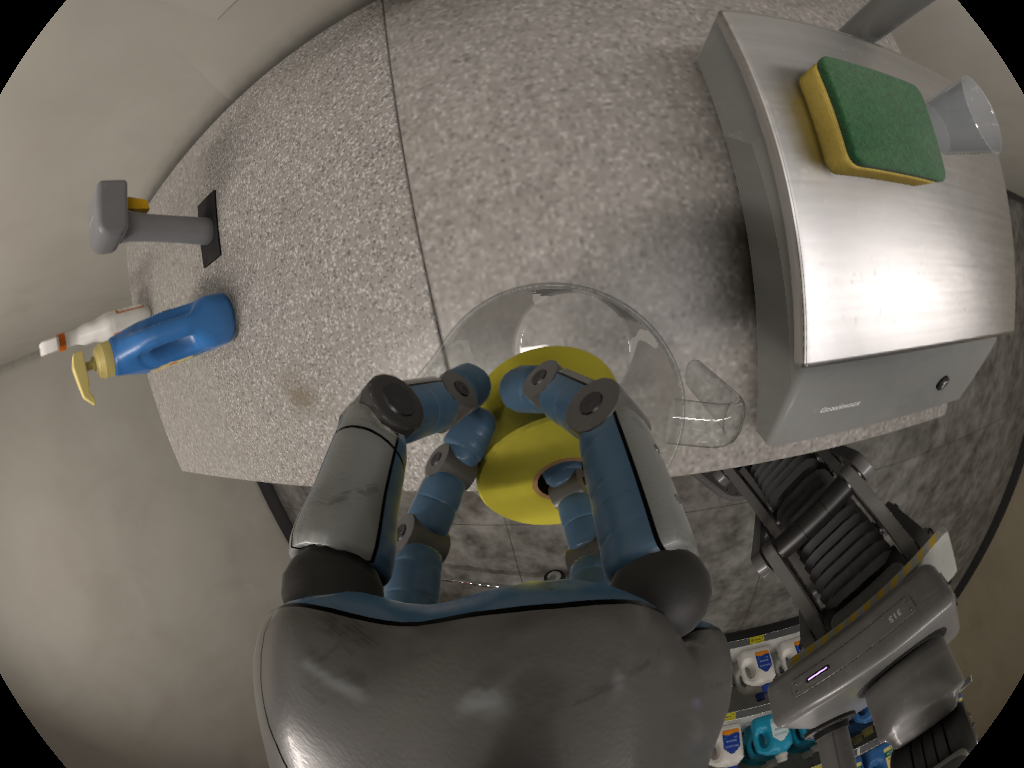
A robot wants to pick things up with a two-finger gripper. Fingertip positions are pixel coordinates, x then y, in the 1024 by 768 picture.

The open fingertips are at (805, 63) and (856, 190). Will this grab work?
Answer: Yes

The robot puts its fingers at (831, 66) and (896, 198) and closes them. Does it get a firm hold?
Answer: Yes

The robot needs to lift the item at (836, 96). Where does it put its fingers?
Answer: [[808, 62], [858, 191]]

